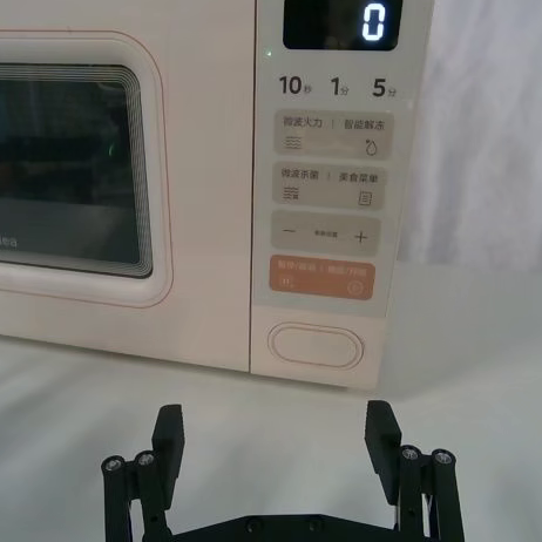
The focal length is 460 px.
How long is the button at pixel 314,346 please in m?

0.057 meters.

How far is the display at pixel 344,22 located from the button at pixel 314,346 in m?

0.173 meters.

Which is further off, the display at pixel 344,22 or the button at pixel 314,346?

The button.

